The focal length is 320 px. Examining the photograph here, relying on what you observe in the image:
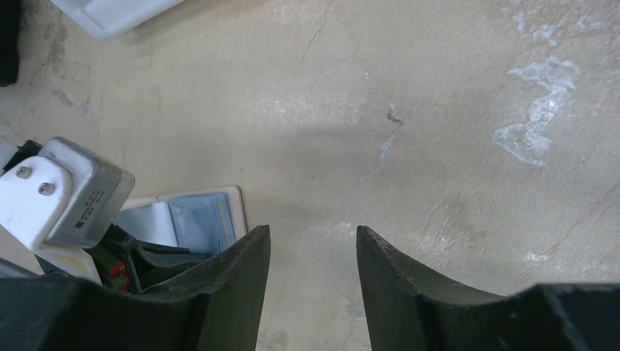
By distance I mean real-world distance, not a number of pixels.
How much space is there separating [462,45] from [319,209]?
0.485 feet

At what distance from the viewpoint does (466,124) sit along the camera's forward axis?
0.197 metres

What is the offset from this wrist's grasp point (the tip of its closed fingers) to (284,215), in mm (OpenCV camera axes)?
(-25, 3, 117)

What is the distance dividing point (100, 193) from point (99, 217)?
14 millimetres

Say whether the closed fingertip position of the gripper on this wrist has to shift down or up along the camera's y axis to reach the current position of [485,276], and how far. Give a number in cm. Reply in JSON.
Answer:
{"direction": "down", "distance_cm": 3.7}

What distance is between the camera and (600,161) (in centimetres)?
17.2

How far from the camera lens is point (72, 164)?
0.461ft

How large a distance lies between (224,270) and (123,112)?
31.2 centimetres

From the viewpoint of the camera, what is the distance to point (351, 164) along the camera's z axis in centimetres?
23.3

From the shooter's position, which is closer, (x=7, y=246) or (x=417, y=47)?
(x=417, y=47)

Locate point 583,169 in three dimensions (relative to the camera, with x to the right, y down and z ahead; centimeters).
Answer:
(15.0, -0.6, 17.6)

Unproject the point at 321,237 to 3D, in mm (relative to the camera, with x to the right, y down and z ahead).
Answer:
(4, 46, 254)

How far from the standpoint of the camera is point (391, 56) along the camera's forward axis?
209 millimetres

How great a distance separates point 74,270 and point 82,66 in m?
0.284

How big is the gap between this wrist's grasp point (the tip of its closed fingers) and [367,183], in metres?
0.094

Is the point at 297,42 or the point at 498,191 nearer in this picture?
the point at 498,191

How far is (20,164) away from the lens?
0.467 ft

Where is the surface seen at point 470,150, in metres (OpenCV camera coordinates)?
(0.097, -0.019, 0.198)

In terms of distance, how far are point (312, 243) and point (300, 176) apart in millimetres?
55

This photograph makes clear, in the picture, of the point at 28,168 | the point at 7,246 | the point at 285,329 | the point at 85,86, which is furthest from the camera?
the point at 7,246

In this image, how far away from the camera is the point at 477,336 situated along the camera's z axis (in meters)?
0.045

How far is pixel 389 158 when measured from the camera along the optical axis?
0.723ft

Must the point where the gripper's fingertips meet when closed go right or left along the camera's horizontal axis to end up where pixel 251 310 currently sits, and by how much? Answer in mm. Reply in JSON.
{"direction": "left", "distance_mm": 20}

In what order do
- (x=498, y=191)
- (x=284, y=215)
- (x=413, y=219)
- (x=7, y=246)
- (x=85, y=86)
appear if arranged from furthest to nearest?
(x=7, y=246) → (x=85, y=86) → (x=284, y=215) → (x=413, y=219) → (x=498, y=191)

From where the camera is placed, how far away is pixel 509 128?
0.615ft

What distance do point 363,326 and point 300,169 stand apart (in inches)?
5.31

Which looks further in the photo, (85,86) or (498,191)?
(85,86)
